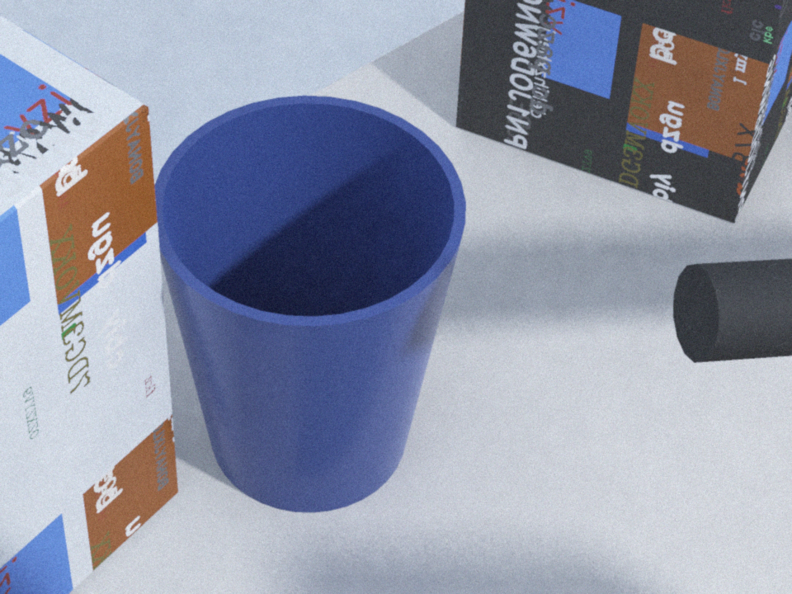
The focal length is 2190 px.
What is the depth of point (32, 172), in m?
0.477
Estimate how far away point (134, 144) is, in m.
0.497
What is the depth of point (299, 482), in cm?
58.9
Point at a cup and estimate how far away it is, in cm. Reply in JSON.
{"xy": [310, 250], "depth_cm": 60.8}
